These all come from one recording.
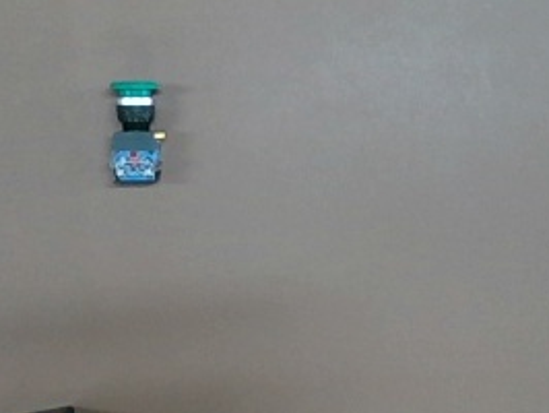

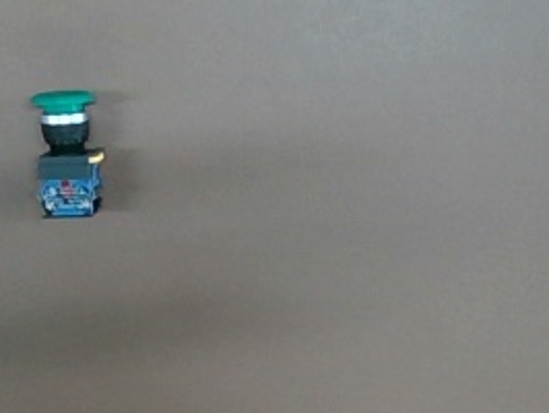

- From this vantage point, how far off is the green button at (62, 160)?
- 506 mm
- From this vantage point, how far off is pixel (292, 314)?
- 549 mm
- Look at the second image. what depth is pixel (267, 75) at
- 520 mm
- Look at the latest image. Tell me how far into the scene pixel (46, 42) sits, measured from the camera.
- 517 mm
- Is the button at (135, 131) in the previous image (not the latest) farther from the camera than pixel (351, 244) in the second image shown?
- yes
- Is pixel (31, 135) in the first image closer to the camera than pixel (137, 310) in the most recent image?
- no
